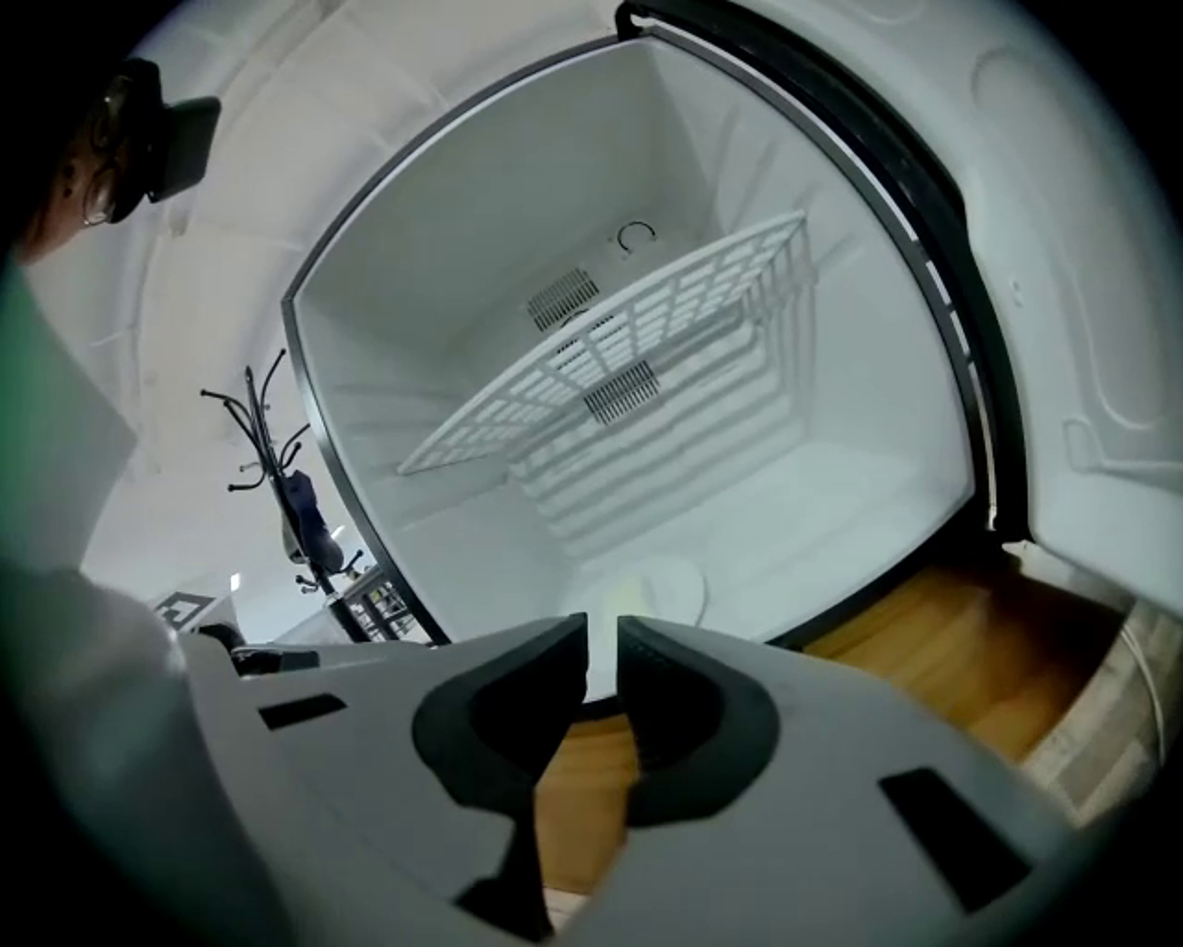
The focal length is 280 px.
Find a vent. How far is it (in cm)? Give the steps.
Location: (634, 385)
Opposite edges: (591, 413), (653, 375)
Apparent size = √((653 - 591)² + (413 - 375)²) = 73 px
True size ≈ 8.7 cm
Distance = focal length · true size / apparent size = 280 · 8.7 / 73 = 33.4 cm
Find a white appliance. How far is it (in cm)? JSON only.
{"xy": [736, 304], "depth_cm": 28.0}
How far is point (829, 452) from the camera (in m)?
0.24
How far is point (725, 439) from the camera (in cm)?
31.2
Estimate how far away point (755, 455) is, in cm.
30.5
